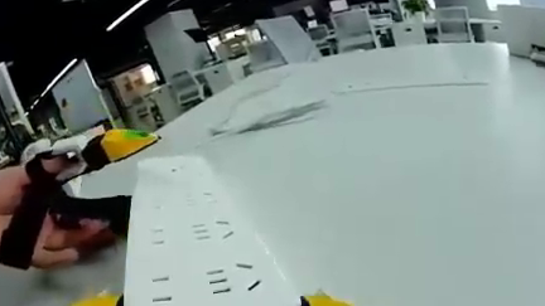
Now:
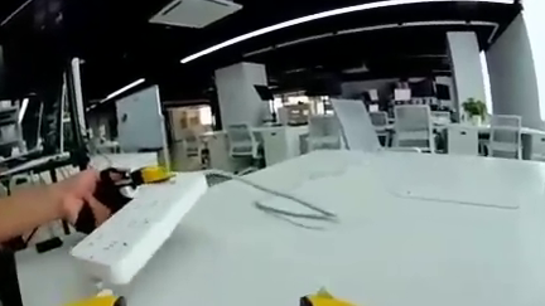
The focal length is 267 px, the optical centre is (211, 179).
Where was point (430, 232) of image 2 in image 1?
[382, 120]
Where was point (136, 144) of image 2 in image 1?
[84, 123]
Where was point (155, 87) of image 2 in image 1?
[83, 62]
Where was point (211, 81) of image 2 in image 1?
[143, 39]
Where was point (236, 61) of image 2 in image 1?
[162, 13]
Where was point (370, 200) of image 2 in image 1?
[308, 104]
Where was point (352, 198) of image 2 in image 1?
[288, 106]
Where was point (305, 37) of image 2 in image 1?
out of view
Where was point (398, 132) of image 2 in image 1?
[340, 40]
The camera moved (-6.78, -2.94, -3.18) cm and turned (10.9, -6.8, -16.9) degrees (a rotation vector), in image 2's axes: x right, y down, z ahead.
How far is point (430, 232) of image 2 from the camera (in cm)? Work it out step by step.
Match in image 1: (382, 120)
Lens distortion: too large to triangulate
Depth by eye ≈ 27.0 cm
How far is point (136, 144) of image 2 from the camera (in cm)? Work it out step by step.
Match in image 1: (84, 123)
Lens distortion: too large to triangulate
Depth by eye ≈ 269.5 cm
